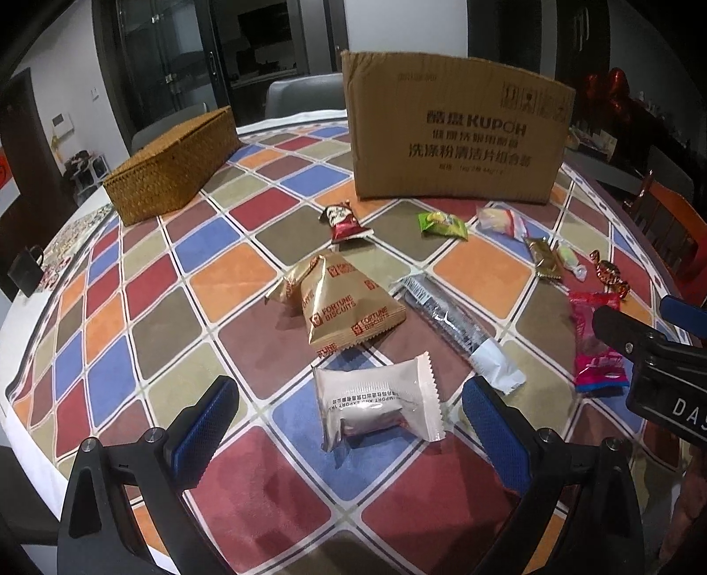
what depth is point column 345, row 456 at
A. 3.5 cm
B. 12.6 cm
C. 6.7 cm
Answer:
B
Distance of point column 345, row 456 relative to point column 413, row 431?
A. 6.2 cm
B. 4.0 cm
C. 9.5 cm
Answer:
B
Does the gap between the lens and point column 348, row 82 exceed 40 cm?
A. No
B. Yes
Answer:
A
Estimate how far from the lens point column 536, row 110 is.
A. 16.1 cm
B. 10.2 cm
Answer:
A
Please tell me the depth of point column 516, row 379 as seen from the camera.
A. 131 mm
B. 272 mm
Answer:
A
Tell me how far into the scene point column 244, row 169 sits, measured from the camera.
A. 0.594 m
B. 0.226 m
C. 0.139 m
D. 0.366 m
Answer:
D
